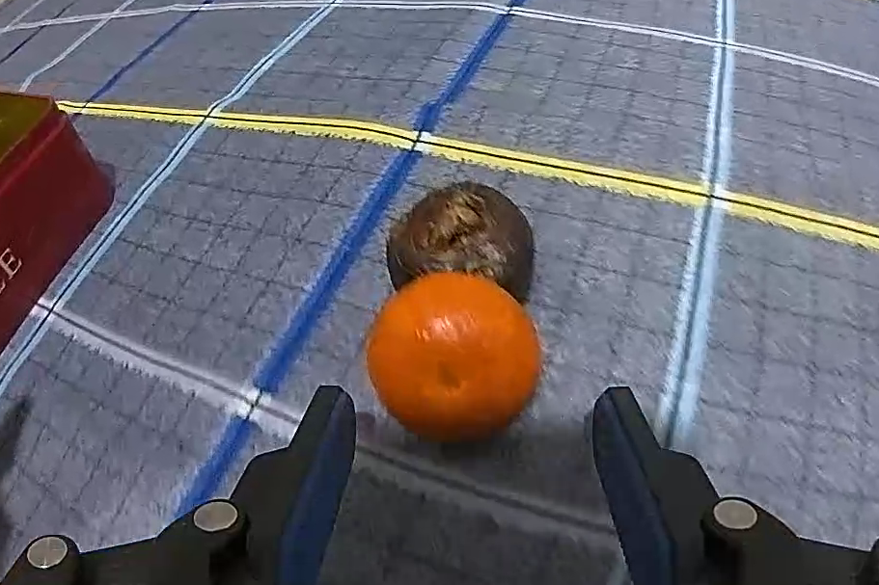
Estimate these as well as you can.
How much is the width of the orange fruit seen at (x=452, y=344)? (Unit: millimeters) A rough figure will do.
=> 37 millimeters.
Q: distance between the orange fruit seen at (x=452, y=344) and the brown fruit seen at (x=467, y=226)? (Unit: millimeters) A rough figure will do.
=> 38 millimeters.
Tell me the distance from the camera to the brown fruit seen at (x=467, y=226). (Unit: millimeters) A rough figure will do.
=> 148 millimeters.
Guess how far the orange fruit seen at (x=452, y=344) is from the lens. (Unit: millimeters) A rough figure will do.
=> 119 millimeters.
